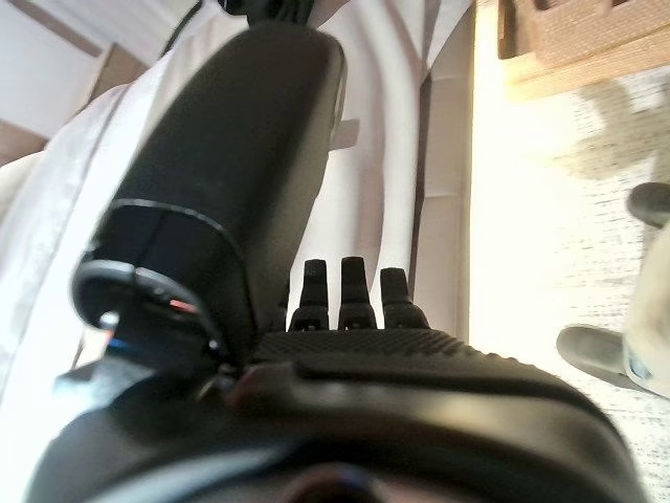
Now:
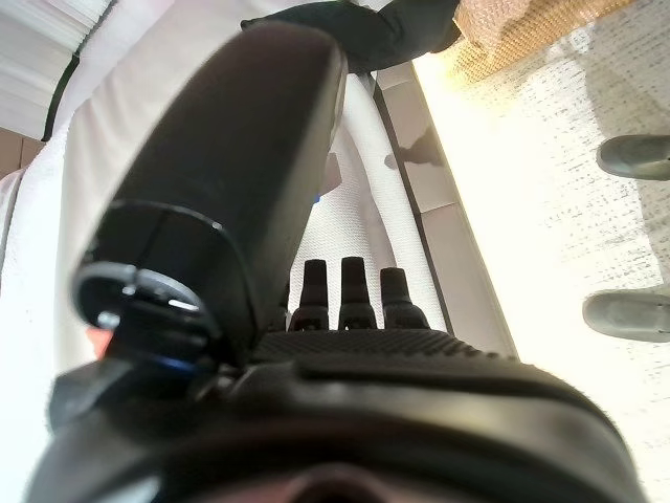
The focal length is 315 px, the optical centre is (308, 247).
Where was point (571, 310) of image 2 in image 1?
[544, 336]
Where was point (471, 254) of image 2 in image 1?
[451, 240]
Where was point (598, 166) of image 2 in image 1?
[625, 206]
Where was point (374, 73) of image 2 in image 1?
[430, 62]
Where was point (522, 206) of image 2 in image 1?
[538, 226]
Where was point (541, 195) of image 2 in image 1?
[560, 220]
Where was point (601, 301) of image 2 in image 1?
[578, 333]
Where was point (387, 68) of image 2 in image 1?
[443, 61]
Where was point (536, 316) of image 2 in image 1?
[512, 329]
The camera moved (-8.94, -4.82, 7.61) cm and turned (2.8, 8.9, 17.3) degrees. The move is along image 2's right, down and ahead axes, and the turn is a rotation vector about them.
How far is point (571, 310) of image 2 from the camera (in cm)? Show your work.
Match in image 1: (544, 336)
Lens distortion: small
Corrected for the turn = (544, 336) rotated by (-2.8, -8.9, -17.3) degrees = (493, 282)
Parallax in x = 493 − 571 = -78 px
Pixels from centre = 493 − 308 = 185 px
Depth = (focal length × move right − pixels from centre × move ahead) / parallax = (315 × (-8.94) − 185 × 7.61) / (-78) = (-2816.1 − 1407.85) / (-78) = -4223.95 / (-78) = 54.2 cm
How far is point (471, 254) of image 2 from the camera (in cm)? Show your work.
Match in image 1: (451, 240)
Lens distortion: small
Corrected for the turn = (451, 240) rotated by (-2.8, -8.9, -17.3) degrees = (390, 222)
Parallax in x = 390 − 471 = -81 px
Pixels from centre = 390 − 308 = 82 px
Depth = (focal length × move right − pixels from centre × move ahead) / parallax = (315 × (-8.94) − 82 × 7.61) / (-81) = (-2816.1 − 624.02) / (-81) = -3440.12 / (-81) = 42.5 cm
